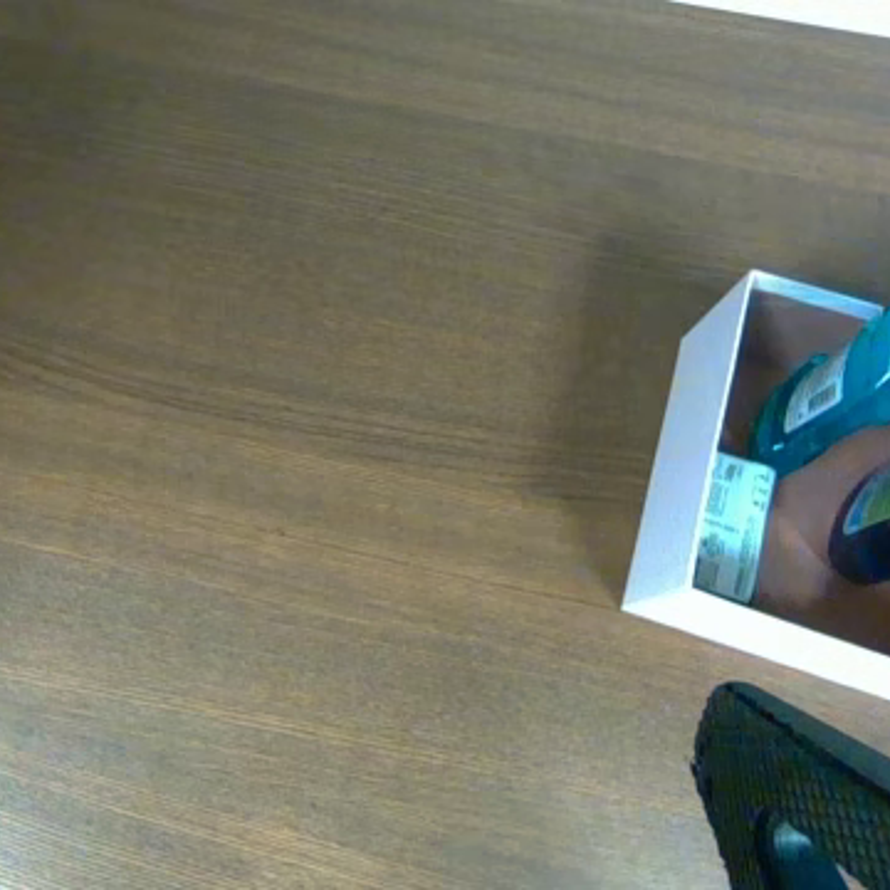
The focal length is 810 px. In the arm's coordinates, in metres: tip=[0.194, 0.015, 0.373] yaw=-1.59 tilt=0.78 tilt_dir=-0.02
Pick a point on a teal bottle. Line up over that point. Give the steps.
Teal bottle: pixel (854, 391)
Where the gripper would land: (324, 719)
Offset right in the picture ≈ 0.271 m
Offset up in the picture ≈ 0.162 m
Picture right, in the arm's axes = (cos(yaw), sin(yaw)) = (cos(-1.59), sin(-1.59)) = (-0.019, -1.000)
Picture up, in the arm's axes = (-sin(yaw), cos(yaw)) = (1.000, -0.019)
Move = offset right × picture right + offset up × picture up = 0.271 × (-0.019, -1.000) + 0.162 × (1.000, -0.019) = (0.157, -0.274) m
Goal = tip + move = (0.194, 0.015) + (0.157, -0.274) = (0.351, -0.259) m
Length of the move = √(0.157² + (-0.274)²) = 0.316 m
Already lined up (within 0.02 m)? 0.316 ≥ 0.02, so no
